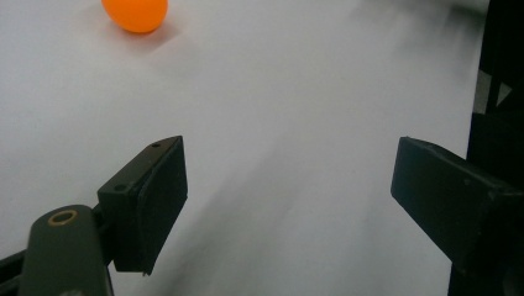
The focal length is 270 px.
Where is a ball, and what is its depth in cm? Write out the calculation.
Pixel: (134, 14)
Edge pixels: (110, 17), (164, 17)
Apparent span = 164 - 110 = 54 px
Physical span ≈ 3.3 cm
Depth = focal length × physical span / apparent span = 270 × 3.3 / 54 = 16.5 cm
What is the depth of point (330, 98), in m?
0.192
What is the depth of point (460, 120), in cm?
20.8
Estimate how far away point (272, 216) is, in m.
0.141
